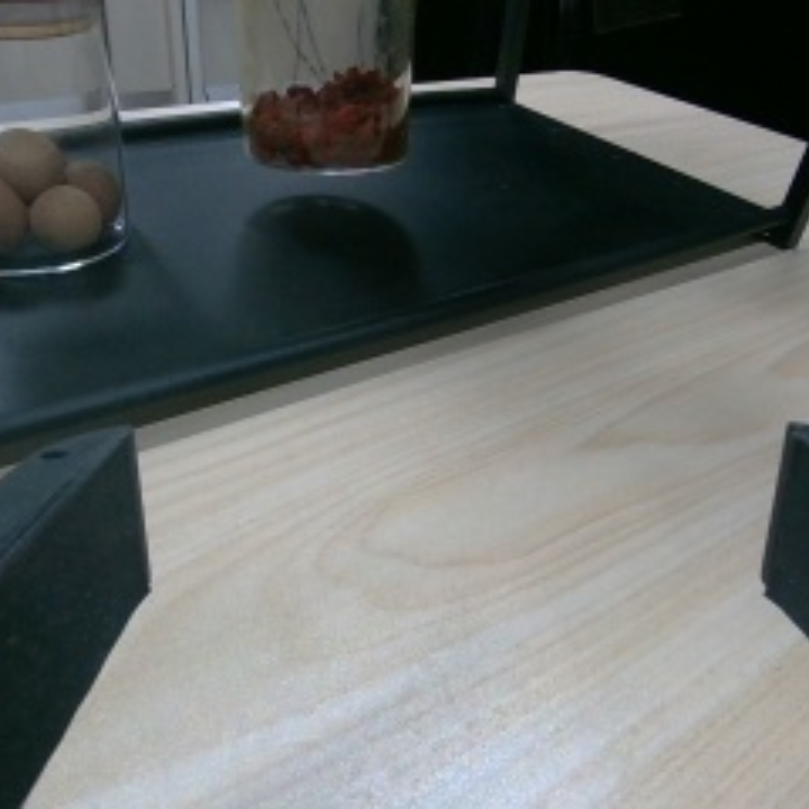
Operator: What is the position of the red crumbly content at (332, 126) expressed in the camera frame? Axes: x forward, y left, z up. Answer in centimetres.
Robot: (26.4, 2.4, 10.1)
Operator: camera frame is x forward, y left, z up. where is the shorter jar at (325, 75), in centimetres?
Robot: (25.6, 2.5, 11.6)
